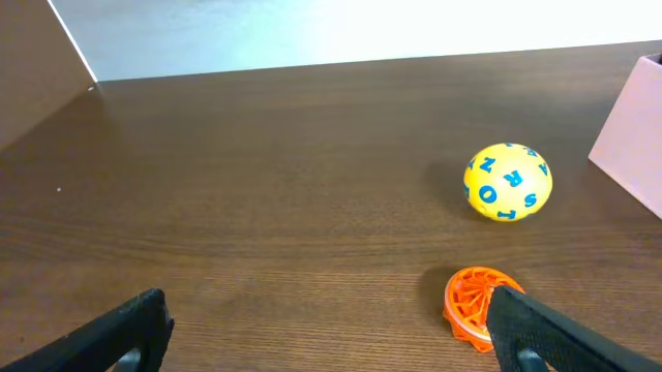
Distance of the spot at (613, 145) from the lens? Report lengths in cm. Around 31.6 centimetres.
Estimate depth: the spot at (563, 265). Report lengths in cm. Around 25.4 centimetres.
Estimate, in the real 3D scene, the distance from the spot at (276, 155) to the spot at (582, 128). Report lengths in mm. Around 353 millimetres.
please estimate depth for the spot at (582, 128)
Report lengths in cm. Around 37.7 centimetres.
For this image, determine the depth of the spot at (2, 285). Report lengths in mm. Around 299 millimetres.
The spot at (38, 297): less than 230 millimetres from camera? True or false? False.
